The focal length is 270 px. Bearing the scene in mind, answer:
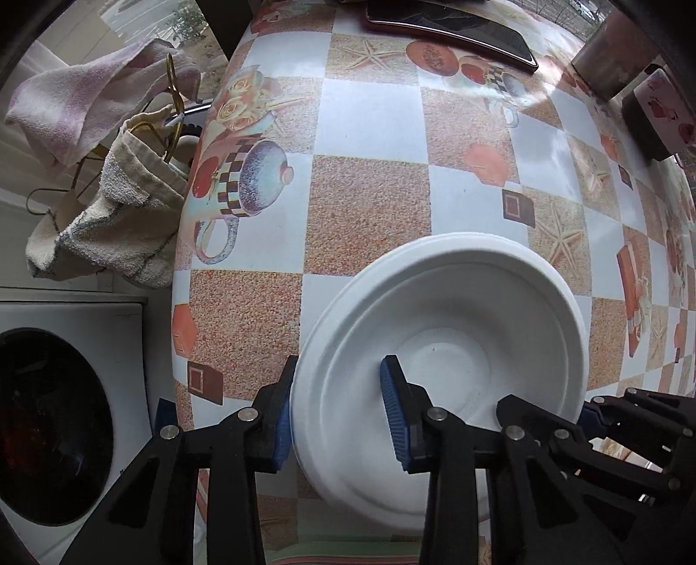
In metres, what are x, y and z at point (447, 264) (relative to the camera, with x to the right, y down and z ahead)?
(0.039, -0.011, 0.092)

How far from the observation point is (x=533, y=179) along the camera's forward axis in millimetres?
130

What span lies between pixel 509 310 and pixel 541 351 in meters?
0.028

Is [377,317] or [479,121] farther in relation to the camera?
[479,121]

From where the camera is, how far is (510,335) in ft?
0.363

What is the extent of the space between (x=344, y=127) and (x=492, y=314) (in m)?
0.129

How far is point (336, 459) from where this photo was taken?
91 mm

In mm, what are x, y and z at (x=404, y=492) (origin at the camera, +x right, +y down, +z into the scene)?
(28, 87, 93)

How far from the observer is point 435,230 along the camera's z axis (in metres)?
0.131

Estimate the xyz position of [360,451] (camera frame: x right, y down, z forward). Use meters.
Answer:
(0.009, 0.069, 0.104)

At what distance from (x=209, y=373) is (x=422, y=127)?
0.187 m

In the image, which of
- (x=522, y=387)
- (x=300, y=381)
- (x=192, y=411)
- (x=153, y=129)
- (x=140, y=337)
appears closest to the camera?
(x=300, y=381)

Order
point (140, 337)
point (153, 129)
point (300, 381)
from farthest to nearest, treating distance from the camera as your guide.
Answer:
point (140, 337), point (153, 129), point (300, 381)

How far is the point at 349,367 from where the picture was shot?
0.345 feet

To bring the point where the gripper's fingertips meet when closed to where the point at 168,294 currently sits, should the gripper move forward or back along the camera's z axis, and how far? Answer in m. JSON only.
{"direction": "forward", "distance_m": 0.566}

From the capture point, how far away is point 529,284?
0.091 metres

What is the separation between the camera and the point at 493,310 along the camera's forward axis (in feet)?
0.355

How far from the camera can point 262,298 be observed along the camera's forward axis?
13.0 centimetres

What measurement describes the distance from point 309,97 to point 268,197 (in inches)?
2.98

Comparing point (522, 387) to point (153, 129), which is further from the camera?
point (153, 129)

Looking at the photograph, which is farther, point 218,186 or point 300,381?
point 218,186

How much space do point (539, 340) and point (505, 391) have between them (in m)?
0.034

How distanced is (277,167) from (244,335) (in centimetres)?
9.1

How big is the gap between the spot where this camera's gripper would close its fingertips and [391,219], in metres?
0.078

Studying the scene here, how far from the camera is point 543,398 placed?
9.8 cm

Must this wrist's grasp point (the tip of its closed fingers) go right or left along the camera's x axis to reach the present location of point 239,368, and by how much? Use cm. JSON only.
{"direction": "left", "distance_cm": 5.3}

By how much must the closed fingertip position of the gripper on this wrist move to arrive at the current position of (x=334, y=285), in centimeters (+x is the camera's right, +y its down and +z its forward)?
(-0.3, -4.0, 0.1)
